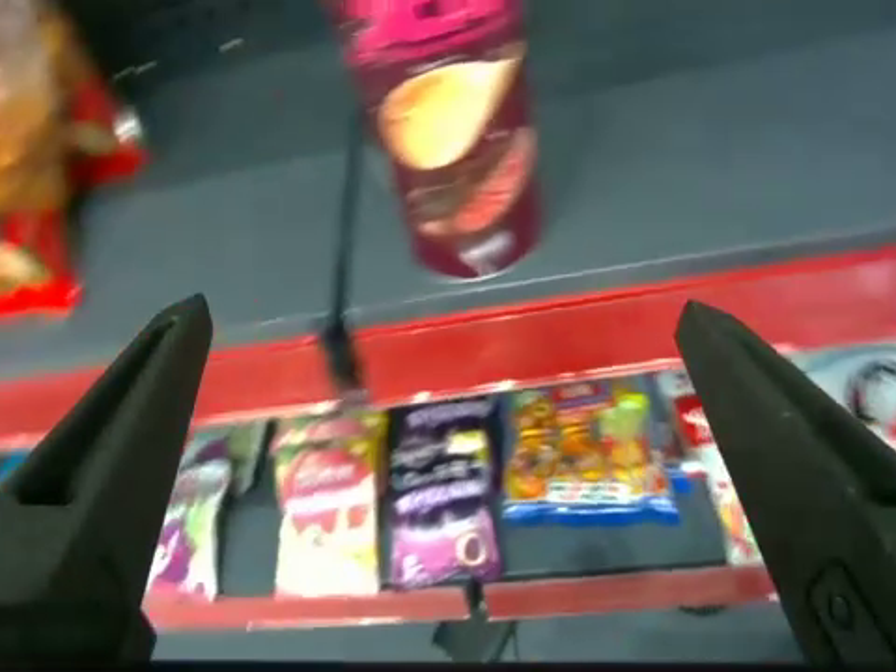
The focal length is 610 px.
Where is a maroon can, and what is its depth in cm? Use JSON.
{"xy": [434, 49], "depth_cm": 19.2}
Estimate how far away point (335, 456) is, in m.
0.654
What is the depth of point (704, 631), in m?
0.853
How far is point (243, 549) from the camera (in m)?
0.659
